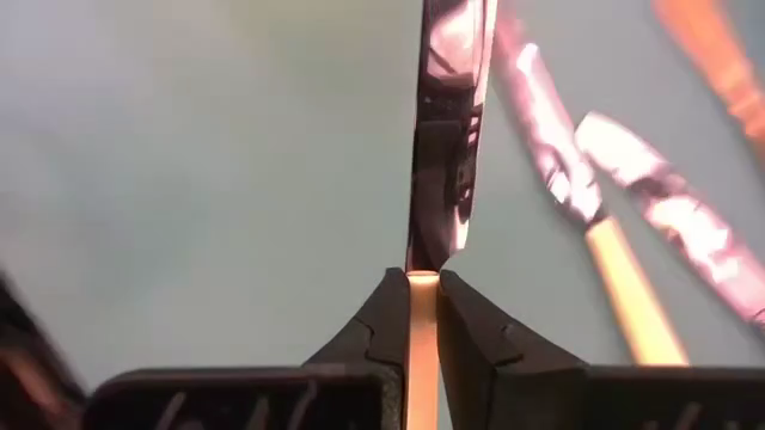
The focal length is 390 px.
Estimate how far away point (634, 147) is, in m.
0.175
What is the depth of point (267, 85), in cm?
17.8
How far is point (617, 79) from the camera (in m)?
0.171
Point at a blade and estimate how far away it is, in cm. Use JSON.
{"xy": [458, 19], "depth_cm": 8.4}
